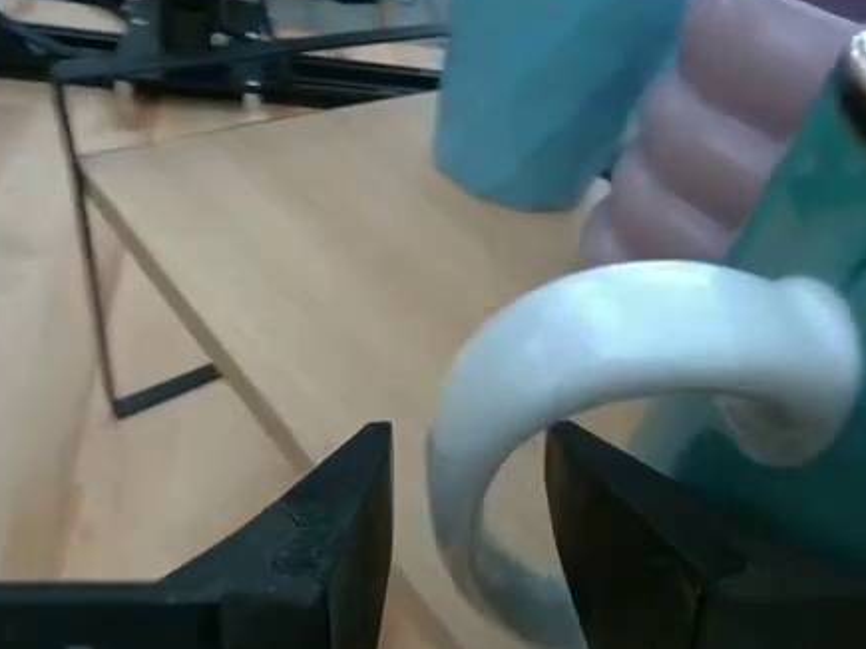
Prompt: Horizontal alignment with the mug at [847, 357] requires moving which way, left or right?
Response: right

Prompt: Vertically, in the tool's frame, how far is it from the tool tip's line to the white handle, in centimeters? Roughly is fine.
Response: 3 up

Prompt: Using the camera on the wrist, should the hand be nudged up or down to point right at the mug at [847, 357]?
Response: up

